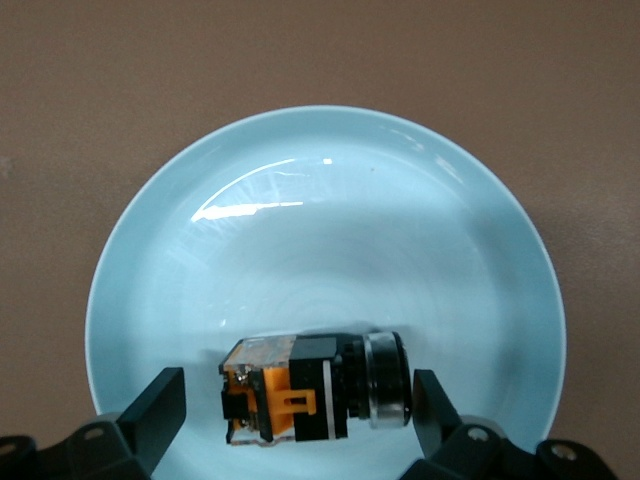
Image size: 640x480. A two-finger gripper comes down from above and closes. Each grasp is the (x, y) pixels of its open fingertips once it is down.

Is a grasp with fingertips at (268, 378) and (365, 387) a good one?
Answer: No

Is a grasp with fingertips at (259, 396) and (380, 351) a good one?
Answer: No

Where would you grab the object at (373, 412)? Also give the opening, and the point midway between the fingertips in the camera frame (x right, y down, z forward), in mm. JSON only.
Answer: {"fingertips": [[213, 371], [421, 394]], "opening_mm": 84, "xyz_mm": [-3, 56, 155]}

